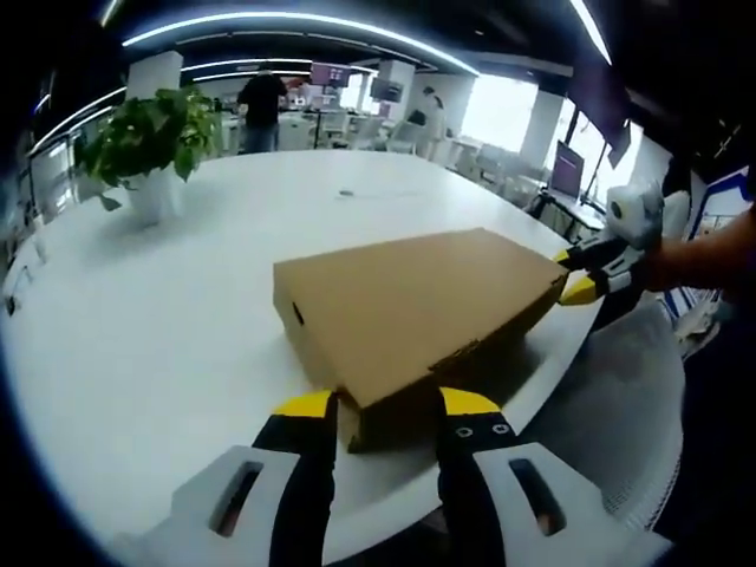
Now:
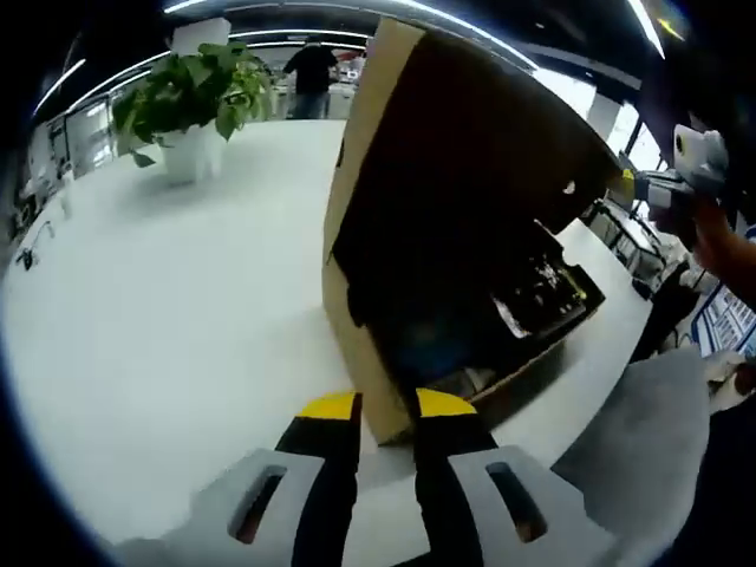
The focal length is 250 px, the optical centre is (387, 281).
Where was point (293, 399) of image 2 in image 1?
[264, 405]
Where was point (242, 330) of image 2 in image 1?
[214, 350]
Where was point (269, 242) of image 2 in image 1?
[231, 273]
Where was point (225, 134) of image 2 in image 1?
[183, 175]
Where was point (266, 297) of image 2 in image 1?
[232, 320]
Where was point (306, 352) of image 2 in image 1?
[271, 363]
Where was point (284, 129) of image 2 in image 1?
[237, 164]
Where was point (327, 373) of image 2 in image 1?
[291, 379]
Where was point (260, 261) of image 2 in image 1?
[224, 290]
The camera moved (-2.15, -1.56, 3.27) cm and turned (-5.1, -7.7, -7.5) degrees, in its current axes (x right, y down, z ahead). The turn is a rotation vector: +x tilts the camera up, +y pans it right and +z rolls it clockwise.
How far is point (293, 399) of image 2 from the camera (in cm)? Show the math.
Same point in image 1: (264, 405)
Lens distortion: too large to triangulate
Depth ≈ 17.7 cm
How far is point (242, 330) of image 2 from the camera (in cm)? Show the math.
Same point in image 1: (214, 350)
Lens distortion: too large to triangulate
Depth ≈ 20.7 cm
